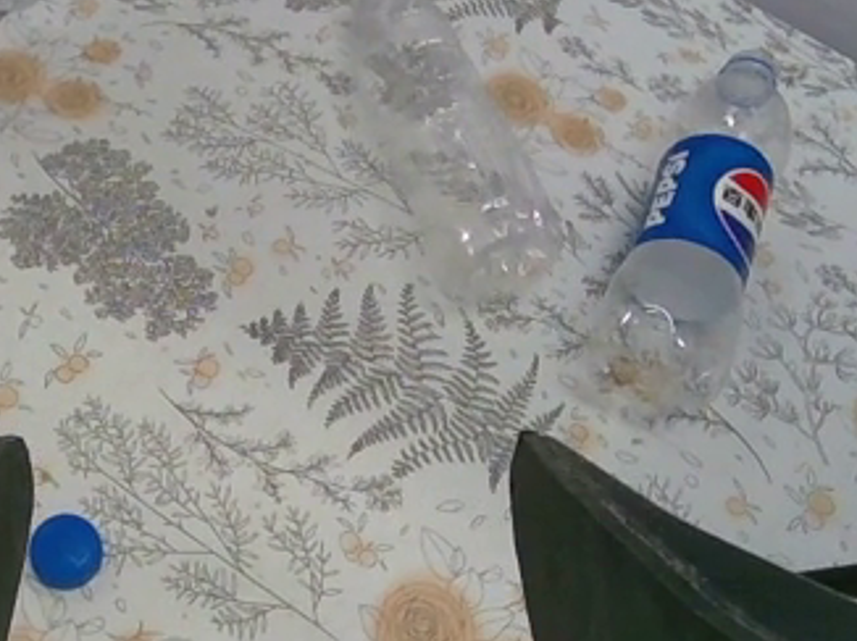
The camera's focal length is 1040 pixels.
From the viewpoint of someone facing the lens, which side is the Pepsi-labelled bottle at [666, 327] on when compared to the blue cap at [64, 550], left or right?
Left

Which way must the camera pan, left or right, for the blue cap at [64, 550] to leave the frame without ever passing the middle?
Right

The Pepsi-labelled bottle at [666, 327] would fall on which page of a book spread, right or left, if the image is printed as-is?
Right

